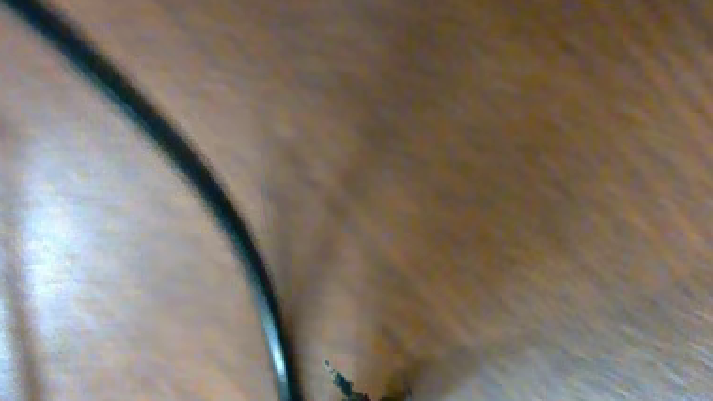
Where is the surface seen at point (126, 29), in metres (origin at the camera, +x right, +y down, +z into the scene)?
(-0.034, -0.026, 0.093)

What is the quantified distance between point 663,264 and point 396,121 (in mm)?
42

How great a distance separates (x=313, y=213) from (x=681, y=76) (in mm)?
54

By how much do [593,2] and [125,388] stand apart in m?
0.102

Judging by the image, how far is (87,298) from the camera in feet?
0.364

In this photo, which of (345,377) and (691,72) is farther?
(345,377)

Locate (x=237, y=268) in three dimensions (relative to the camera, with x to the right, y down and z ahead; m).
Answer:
(-0.019, 0.011, 0.100)

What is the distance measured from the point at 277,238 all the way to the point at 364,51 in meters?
0.032

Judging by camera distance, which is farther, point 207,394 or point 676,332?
point 207,394

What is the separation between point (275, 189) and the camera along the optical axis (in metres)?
0.094

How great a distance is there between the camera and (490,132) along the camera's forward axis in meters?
0.082

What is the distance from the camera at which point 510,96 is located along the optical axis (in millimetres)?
80

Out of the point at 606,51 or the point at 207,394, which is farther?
the point at 207,394

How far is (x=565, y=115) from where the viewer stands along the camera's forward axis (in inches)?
3.11

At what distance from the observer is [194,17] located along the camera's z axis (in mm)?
90

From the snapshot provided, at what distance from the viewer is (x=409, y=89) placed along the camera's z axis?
0.084m

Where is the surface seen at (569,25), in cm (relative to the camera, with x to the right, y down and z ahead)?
(2.7, -2.2, 7.6)

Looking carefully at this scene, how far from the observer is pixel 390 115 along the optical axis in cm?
8.6

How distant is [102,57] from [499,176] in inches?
2.47

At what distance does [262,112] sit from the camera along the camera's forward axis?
3.59 inches

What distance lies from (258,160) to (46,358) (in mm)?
63
